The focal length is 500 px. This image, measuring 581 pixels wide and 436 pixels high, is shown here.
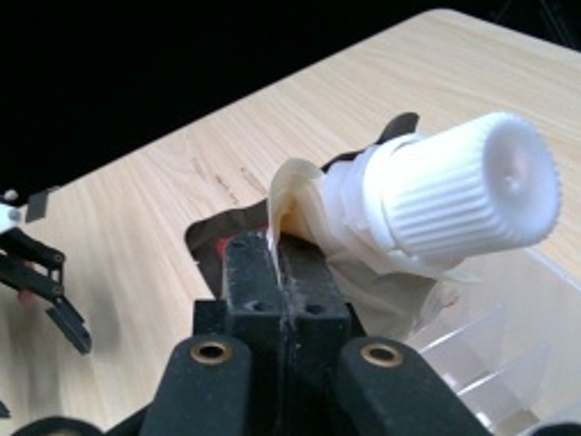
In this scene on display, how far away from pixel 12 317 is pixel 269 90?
354mm

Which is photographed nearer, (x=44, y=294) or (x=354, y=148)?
(x=44, y=294)

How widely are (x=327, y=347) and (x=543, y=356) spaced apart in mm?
197

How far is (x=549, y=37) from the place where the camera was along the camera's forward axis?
146.2 cm

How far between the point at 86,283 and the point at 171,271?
77 mm

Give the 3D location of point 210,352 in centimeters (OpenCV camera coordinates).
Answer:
(-1.2, 1.9, 7.1)

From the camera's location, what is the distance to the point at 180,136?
53.3cm

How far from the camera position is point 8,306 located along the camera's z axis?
393 mm

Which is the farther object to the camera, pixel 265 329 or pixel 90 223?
pixel 90 223

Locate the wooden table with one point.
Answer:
[191,209]

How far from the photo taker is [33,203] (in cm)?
49.8

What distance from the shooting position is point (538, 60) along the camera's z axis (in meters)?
0.504

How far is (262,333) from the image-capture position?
0.077 meters

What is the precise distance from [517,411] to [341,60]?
1.394 ft

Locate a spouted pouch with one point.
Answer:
(352, 258)

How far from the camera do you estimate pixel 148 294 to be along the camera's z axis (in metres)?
0.376

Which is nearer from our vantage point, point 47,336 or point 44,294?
point 44,294

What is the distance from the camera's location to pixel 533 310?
0.240 m

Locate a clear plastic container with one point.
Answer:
[536,361]

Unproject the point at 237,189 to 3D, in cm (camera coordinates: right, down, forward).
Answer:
(-4.9, -2.6, 44.9)
